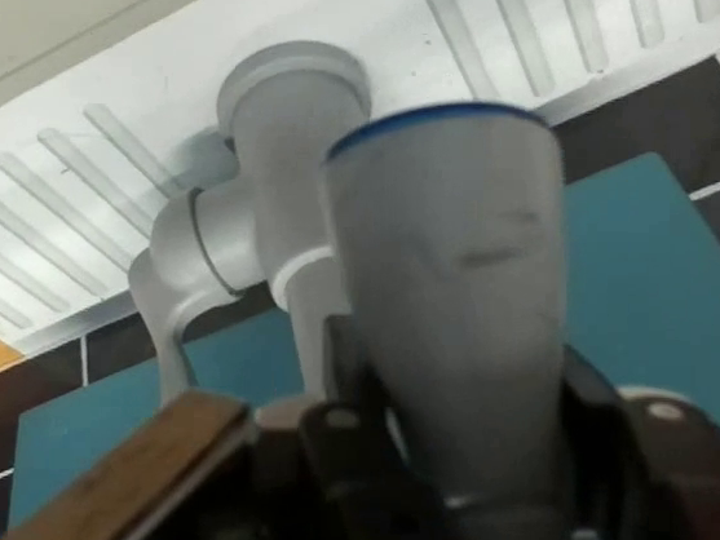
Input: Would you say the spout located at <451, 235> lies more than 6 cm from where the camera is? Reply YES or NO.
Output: YES
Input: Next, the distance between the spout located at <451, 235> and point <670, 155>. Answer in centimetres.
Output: 20 cm
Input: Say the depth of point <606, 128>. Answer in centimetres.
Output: 33 cm
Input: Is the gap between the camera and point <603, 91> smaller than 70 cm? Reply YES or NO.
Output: YES
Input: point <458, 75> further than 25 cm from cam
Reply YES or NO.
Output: YES
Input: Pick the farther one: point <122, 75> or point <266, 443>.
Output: point <122, 75>
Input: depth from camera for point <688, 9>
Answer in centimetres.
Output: 31 cm
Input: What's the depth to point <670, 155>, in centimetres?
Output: 32 cm
